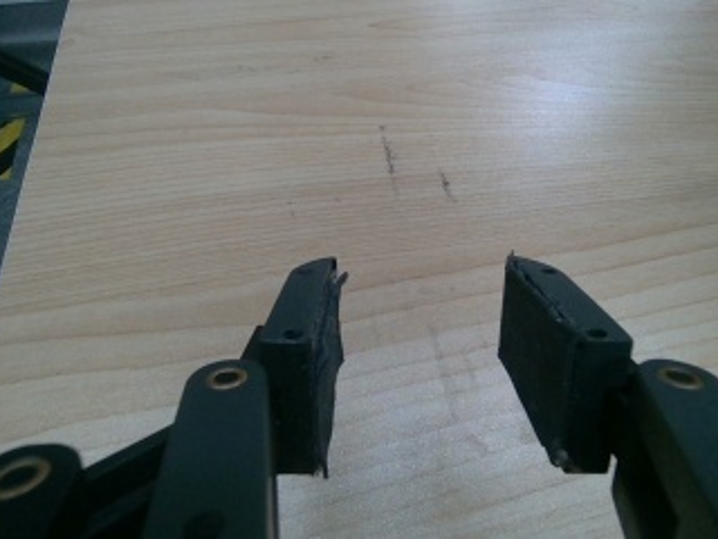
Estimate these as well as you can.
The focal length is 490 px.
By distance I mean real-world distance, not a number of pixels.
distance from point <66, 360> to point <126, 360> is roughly 0.8 inches
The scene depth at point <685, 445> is 2.2 inches.
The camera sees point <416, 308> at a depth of 6.7 inches.
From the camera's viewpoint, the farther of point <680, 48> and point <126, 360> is point <680, 48>.
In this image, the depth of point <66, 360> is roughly 6.3 inches.
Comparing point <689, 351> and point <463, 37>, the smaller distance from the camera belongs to point <689, 351>.
